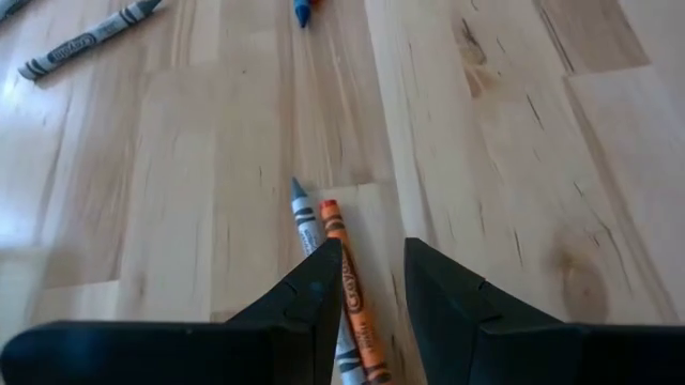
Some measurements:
Toward which side of the photo does the grey crayon at pixel [305, 218] have to be moved to sit in line with the gripper?
Answer:
right
From what you can see on screen, is the grey crayon at pixel [305, 218] up or down from the orange crayon at pixel [350, 289]?
Answer:
up
Does a forward translation of 0.8 in carry the gripper's fingertips past the point level with the grey crayon at pixel [305, 218]? (Y/N)
Answer:
N
